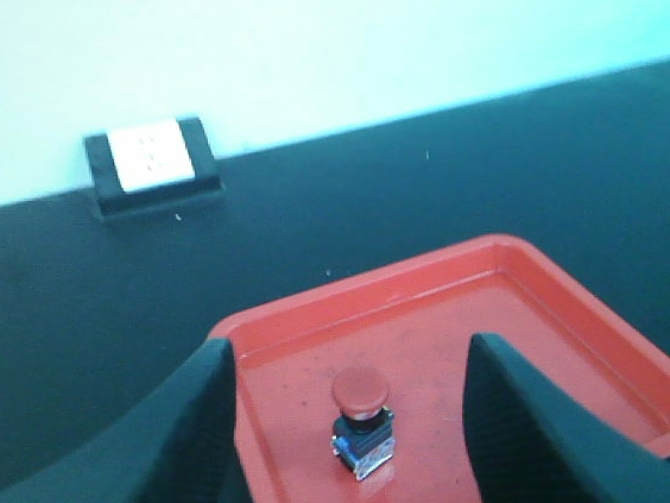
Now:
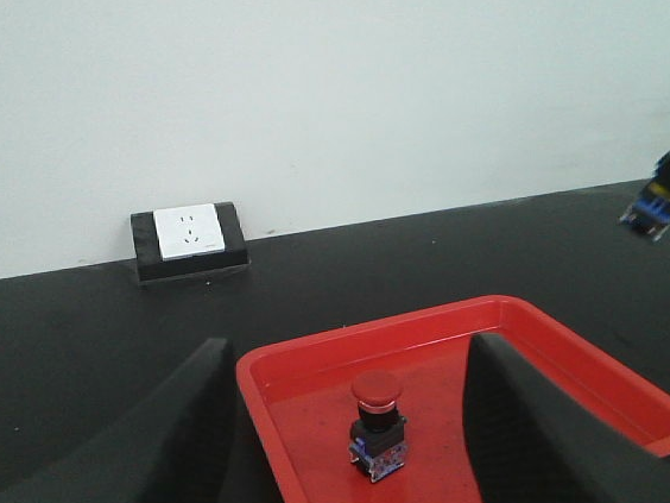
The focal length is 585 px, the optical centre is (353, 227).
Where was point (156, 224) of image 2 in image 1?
[112, 149]
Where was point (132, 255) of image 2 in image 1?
[90, 181]
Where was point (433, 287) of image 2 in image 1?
[425, 217]
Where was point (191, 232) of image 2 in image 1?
[154, 157]
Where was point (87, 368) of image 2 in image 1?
[46, 334]
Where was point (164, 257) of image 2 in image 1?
[125, 190]
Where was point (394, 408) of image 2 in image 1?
[381, 410]
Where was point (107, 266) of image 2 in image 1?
[65, 197]
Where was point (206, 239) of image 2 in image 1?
[171, 165]
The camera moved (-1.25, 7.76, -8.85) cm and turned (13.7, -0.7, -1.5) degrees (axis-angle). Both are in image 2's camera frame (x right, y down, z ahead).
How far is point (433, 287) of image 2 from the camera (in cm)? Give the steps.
In image 1: (425, 217)
Lens distortion: small
With the camera's turn undone = (425, 217) rotated by (-13.7, 0.7, 1.5) degrees = (433, 361)
Shift in y = 361 - 287 = 74 px
Pixels from centre = 361 - 227 = 134 px
Depth = (focal length * move down - pixels from centre * move ahead) / shift = (585 * 7.76 - 134 * (-8.85)) / 74 = (4539.6 - (-1185.9)) / 74 = 5725.5 / 74 = 77.4 cm
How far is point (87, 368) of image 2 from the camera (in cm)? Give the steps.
In image 1: (46, 334)
Lens distortion: small
With the camera's turn undone = (46, 334) rotated by (-13.7, 0.7, 1.5) degrees = (28, 478)
Shift in y = 478 - 368 = 110 px
Pixels from centre = 478 - 227 = 251 px
Depth = (focal length * move down - pixels from centre * move ahead) / shift = (585 * 7.76 - 251 * (-8.85)) / 110 = (4539.6 - (-2221.35)) / 110 = 6760.95 / 110 = 61.5 cm
